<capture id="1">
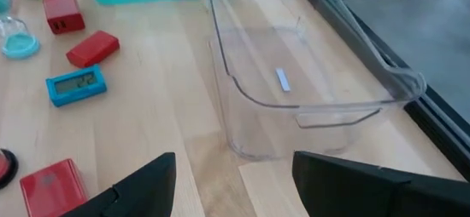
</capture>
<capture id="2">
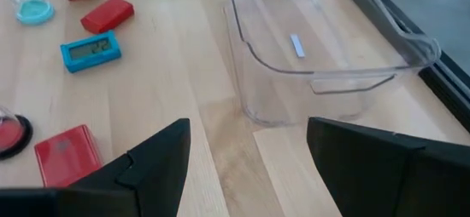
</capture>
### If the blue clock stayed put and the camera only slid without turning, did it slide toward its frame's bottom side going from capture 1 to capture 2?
Yes.

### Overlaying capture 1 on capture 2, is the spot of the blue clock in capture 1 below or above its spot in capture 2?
Below.

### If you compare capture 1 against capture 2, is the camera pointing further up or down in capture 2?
Down.

